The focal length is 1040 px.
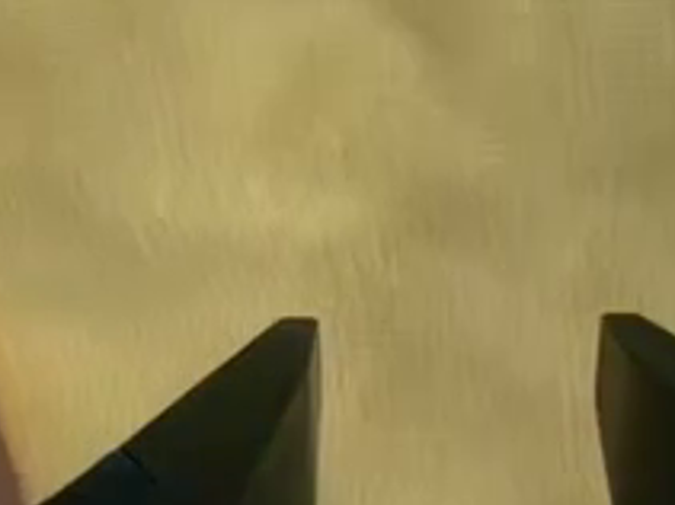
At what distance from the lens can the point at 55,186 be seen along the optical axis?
15.4 cm

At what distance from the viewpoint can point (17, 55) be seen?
14.7cm

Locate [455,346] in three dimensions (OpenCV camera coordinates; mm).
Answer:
(18, 14, 157)

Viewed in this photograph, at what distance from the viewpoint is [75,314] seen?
161 mm

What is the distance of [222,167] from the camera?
152mm

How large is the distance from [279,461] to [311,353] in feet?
0.060

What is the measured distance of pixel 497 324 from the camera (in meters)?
0.155

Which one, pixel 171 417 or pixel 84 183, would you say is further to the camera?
pixel 84 183

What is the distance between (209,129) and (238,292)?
1.00 inches

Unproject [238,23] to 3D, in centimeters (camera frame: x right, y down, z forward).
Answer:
(-1.4, -3.2, 14.5)

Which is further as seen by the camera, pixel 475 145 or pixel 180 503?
pixel 475 145

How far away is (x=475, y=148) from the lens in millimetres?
148

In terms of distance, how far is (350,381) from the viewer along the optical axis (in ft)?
0.527

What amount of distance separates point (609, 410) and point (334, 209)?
0.209 ft

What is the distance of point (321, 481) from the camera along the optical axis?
16.7 cm

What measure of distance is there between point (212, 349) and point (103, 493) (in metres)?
0.092

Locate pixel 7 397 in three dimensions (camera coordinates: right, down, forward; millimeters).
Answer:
(-52, 23, 166)

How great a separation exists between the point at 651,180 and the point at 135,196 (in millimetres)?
74

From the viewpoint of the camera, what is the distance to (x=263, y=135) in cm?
15.1

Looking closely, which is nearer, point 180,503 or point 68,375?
point 180,503
